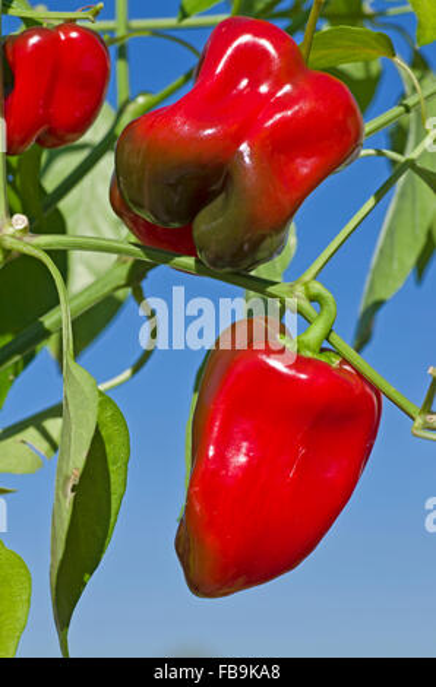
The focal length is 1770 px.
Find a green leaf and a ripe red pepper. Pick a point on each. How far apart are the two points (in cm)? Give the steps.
Green leaf: at (87, 507), depth ≈ 62.7 cm
Ripe red pepper: at (269, 462), depth ≈ 65.5 cm
Difference across the image ≈ 6.7 cm
Depth difference = 65.5 − 62.7 = 2.8 cm
Straight-line distance = √(difference across the image² + depth difference²) = √(6.7² + 2.8²) = 7.3 cm
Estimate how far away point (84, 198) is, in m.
0.840
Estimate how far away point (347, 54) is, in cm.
69.0
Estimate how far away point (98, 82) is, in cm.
72.1
